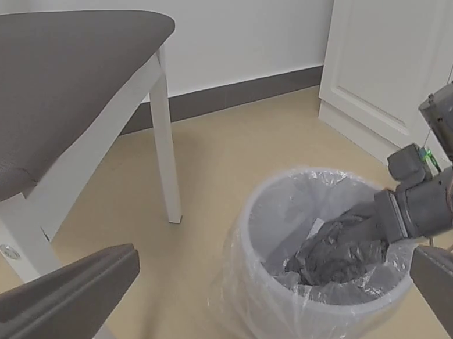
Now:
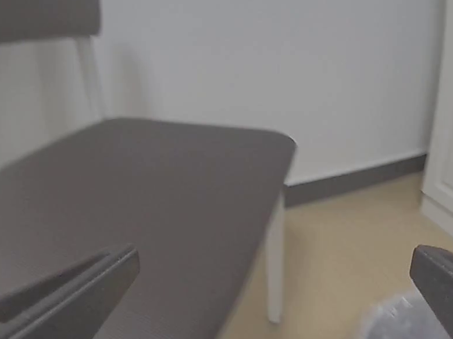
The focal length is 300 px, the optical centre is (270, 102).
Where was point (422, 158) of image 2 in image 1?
[319, 69]
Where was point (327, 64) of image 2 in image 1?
out of view
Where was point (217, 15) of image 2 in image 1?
out of view
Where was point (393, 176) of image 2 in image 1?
[292, 89]
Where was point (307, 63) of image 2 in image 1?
out of view
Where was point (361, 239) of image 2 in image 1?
[260, 143]
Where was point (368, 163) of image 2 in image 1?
[266, 73]
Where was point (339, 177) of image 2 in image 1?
[238, 86]
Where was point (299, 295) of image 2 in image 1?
[199, 196]
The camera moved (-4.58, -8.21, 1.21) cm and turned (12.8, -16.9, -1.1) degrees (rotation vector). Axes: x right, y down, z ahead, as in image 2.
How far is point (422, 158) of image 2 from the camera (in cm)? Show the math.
Match in image 1: (319, 69)
Lens distortion: too large to triangulate
Estimated depth ~ 113.9 cm
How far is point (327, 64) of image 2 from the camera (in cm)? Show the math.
Match in image 1: out of view, so can't triangulate
Estimated depth ~ 89.1 cm
